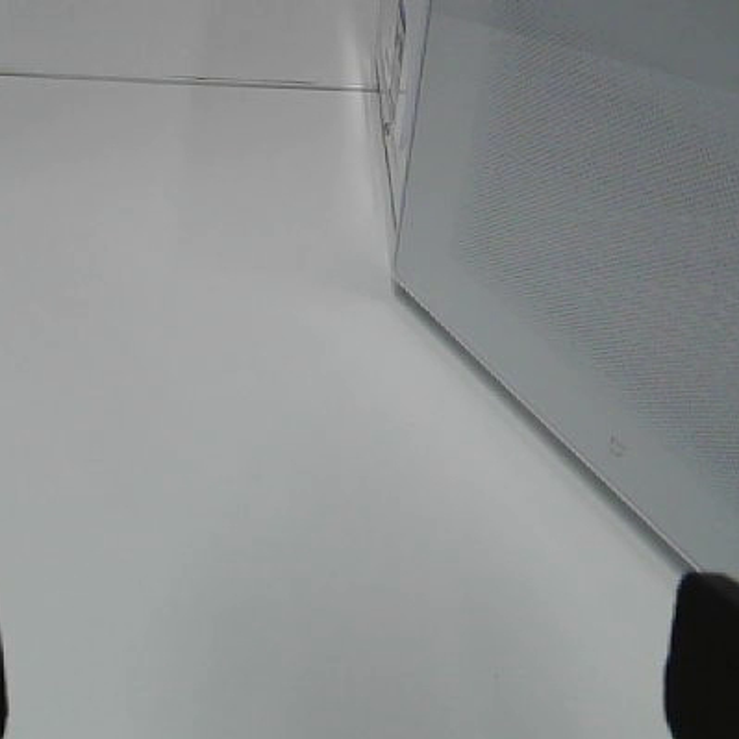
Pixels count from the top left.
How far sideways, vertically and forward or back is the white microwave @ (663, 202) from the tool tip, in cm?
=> Right: 13.0cm, up: 1.9cm, forward: 25.7cm
